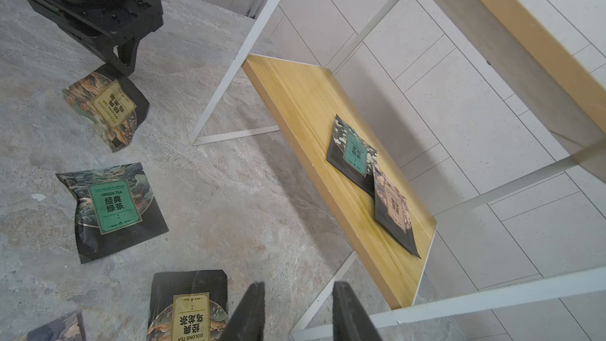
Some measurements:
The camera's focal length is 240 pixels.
Comparing the yellow-labelled tea bag at <189, 314> with the green-labelled tea bag at <114, 206>, the fingertips are nearer to the yellow-labelled tea bag.
To bring the fingertips to the beige-labelled tea bag at <106, 106>, the gripper must move 21.8 cm left, 1.4 cm up and 20.0 cm forward.
The lateral shift required before the jaws line up with the teal-labelled tea bag at <353, 155> is 6.5 cm right.
The gap from the gripper tips to the pink-labelled tea bag at <394, 206> is around 22.0 cm.
Depth-wise, along the approach, the teal-labelled tea bag at <353, 155> lies in front of the fingers by 20.0 cm.
